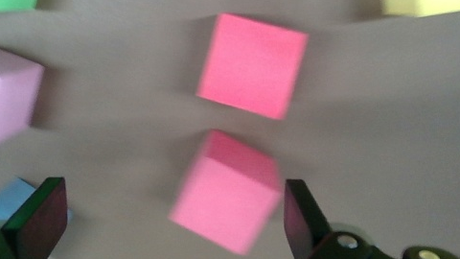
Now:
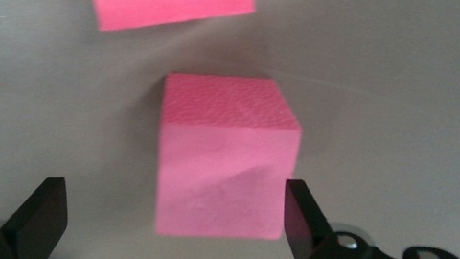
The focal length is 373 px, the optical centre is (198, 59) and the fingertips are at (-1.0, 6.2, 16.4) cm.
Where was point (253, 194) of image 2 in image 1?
[240, 219]
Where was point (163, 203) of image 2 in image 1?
[185, 203]
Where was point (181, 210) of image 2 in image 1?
[193, 212]
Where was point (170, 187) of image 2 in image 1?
[193, 195]
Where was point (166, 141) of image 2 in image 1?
[202, 167]
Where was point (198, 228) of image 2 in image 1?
[200, 228]
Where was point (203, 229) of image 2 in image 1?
[203, 230]
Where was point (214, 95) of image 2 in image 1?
[237, 153]
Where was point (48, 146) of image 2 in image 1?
[118, 141]
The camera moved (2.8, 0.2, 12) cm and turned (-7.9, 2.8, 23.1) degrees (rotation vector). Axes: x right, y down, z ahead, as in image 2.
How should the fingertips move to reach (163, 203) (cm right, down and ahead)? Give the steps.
In image 1: (185, 203)
Lens distortion: small
Corrected for the turn = (185, 203) rotated by (7.9, -2.8, -23.1) degrees = (213, 145)
Disparity in y = 145 − 203 = -58 px
Pixels from centre = 145 − 59 = 86 px
Depth = (focal length × move down − pixels from centre × move ahead) / disparity = (373 × 0.2 − 86 × 12) / (-58) = (74.6 − 1032) / (-58) = -957.4 / (-58) = 16.5 cm
Right of the camera = (x − centre x) × depth / focal length = (163 − 198) × 16.5 / 373 = -1.5 cm
Down from the camera = (y − centre y) × depth / focal length = (203 − 59) × 16.5 / 373 = 6.4 cm
From the fingertips = (right, down, depth) − fingertips = (-1.5, 6.4, 16.5) − (-1.0, 6.2, 16.4) = (-0.5, 0.2, 0.1) cm
If I closed now, would that point be between the fingertips? yes
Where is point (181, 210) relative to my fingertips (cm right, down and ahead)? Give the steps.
In image 1: (193, 212)
Lens distortion: small
Corrected for the turn = (193, 212) rotated by (7.9, -2.8, -23.1) degrees = (224, 150)
Disparity in y = 150 − 210 = -60 px
Pixels from centre = 150 − 59 = 91 px
Depth = (focal length × move down − pixels from centre × move ahead) / disparity = (373 × 0.2 − 91 × 12) / (-60) = (74.6 − 1092) / (-60) = -1017.4 / (-60) = 17.0 cm
Right of the camera = (x − centre x) × depth / focal length = (181 − 198) × 17.0 / 373 = -0.8 cm
Down from the camera = (y − centre y) × depth / focal length = (210 − 59) × 17.0 / 373 = 6.9 cm
From the fingertips = (right, down, depth) − fingertips = (-0.8, 6.9, 17.0) − (-1.0, 6.2, 16.4) = (0.2, 0.7, 0.6) cm
If I closed now, would that point be between the fingertips? maybe
